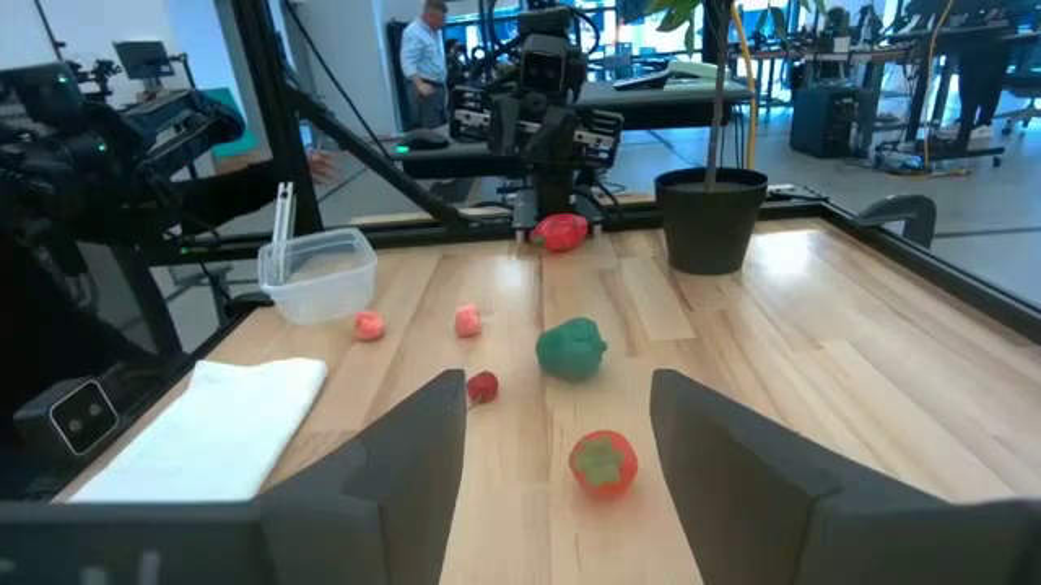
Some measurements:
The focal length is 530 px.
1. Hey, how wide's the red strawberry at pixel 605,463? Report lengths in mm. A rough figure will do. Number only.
36
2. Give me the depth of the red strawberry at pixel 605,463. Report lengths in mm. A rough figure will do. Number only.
299
